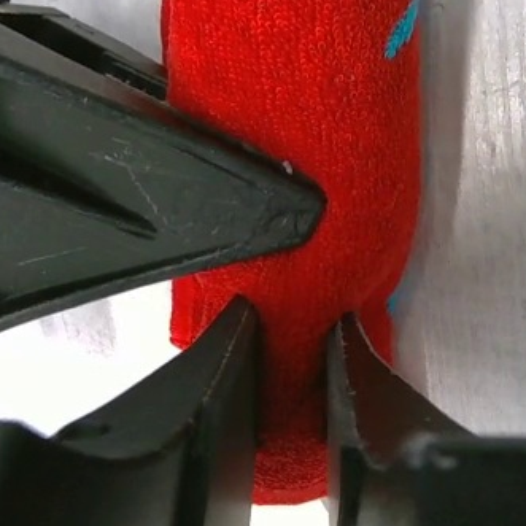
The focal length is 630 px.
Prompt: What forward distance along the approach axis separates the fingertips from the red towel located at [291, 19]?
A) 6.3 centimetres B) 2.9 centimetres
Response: B) 2.9 centimetres

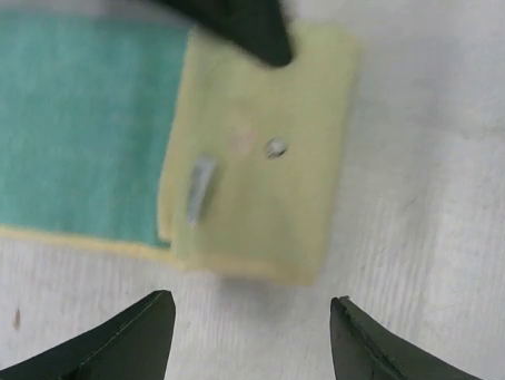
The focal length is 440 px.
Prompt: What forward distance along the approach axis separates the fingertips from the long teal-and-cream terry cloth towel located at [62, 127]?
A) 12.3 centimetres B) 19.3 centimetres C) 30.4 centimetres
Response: A) 12.3 centimetres

